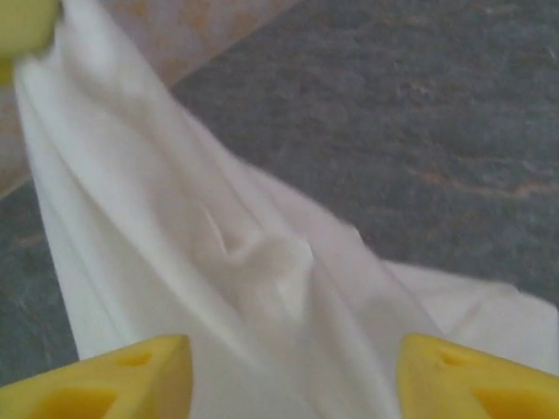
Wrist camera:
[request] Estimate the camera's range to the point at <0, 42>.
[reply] 11.3 centimetres
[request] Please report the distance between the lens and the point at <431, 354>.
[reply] 8.1 centimetres
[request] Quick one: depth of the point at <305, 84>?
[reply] 56.1 centimetres
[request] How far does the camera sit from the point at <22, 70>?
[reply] 11.8 centimetres
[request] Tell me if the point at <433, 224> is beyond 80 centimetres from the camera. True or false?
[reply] False
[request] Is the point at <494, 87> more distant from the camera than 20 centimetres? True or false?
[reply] True
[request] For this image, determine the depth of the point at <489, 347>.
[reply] 26.4 centimetres
